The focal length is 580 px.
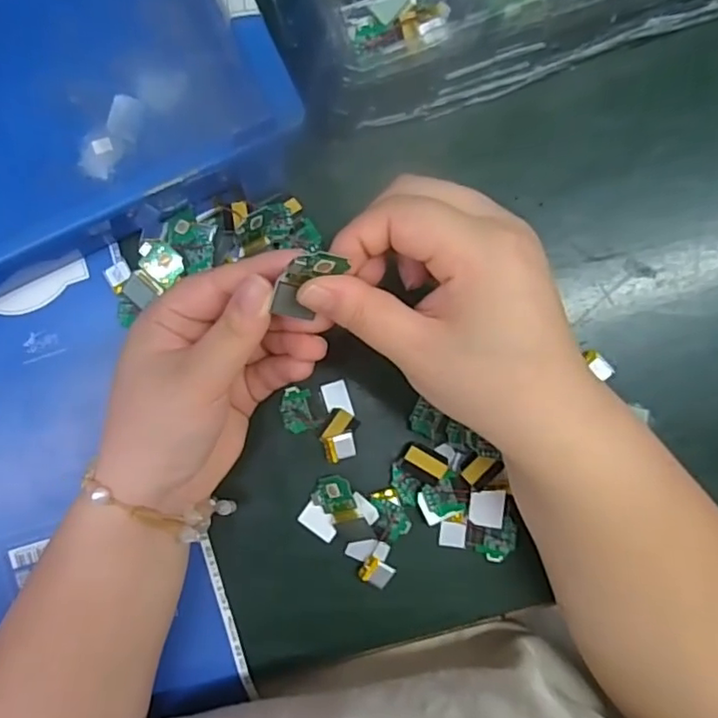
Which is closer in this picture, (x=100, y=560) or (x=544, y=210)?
(x=100, y=560)

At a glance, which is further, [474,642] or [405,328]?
[474,642]

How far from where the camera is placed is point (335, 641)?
32.6 cm

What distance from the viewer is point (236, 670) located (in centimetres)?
31.7

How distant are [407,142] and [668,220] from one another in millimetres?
146

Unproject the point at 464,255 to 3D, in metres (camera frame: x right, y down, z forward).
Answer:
(0.034, -0.037, 0.225)

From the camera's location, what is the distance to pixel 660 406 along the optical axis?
0.353 m

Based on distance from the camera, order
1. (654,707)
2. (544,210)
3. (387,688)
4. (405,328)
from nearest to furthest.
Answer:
(405,328)
(387,688)
(654,707)
(544,210)

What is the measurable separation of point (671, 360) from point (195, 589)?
290 mm

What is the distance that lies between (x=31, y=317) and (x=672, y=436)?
1.195ft

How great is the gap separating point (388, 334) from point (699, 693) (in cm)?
20.9

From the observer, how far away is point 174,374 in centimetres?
23.6

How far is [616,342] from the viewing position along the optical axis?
1.157 feet

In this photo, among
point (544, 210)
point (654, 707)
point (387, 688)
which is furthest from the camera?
point (544, 210)

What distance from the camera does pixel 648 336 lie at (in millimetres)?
355

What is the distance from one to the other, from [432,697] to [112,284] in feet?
0.853

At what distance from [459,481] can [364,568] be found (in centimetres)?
7.0

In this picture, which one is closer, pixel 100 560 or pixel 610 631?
pixel 100 560

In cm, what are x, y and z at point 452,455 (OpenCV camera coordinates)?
(4.5, 5.4, 33.5)

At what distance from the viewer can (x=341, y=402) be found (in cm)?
33.0

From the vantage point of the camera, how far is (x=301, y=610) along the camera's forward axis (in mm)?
325

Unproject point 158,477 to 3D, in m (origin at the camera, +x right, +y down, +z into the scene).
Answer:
(-0.090, 0.053, 0.242)

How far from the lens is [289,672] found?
12.90 inches
